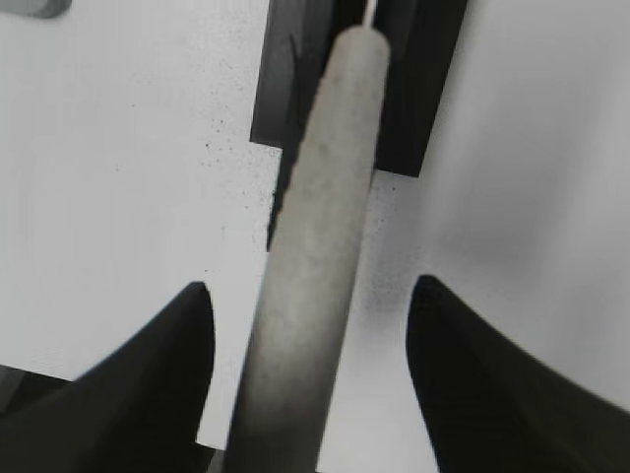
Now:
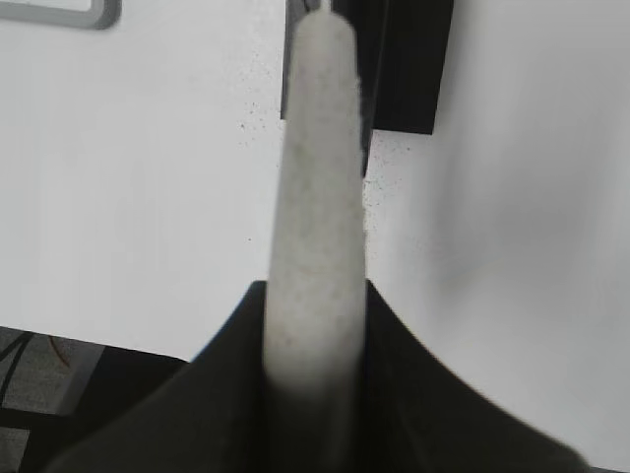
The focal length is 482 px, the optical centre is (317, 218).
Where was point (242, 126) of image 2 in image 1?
[207, 145]
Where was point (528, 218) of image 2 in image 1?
[513, 273]
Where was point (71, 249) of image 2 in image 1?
out of view
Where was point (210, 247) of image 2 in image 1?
[161, 275]
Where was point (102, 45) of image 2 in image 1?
[45, 37]
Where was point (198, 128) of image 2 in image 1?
[155, 143]
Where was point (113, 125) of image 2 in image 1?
[54, 130]
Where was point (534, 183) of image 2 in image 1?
[523, 238]
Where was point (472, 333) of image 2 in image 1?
hidden
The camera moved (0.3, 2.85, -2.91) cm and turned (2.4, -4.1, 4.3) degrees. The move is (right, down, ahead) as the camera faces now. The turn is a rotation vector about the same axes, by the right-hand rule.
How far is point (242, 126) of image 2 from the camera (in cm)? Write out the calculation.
In image 1: (207, 145)
Lens distortion: small
Corrected for the turn = (207, 145) rotated by (-2.4, 4.1, -4.3) degrees = (239, 173)
Disparity in y = 173 − 126 = 47 px
Pixels from centre = 173 − 218 = -45 px
Depth = (focal length × move down − pixels from centre × move ahead) ÷ disparity = (482 × 2.85 − (-45) × (-2.91)) ÷ 47 = (1373.7 − 130.95) ÷ 47 = 1242.75 ÷ 47 = 26.4 cm
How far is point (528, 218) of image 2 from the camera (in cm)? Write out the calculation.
In image 1: (513, 273)
Lens distortion: small
Corrected for the turn = (513, 273) rotated by (-2.4, 4.1, -4.3) degrees = (560, 279)
Disparity in y = 279 − 218 = 61 px
Pixels from centre = 279 − 218 = 61 px
Depth = (focal length × move down − pixels from centre × move ahead) ÷ disparity = (482 × 2.85 − 61 × (-2.91)) ÷ 61 = (1373.7 − (-177.51)) ÷ 61 = 1551.21 ÷ 61 = 25.4 cm
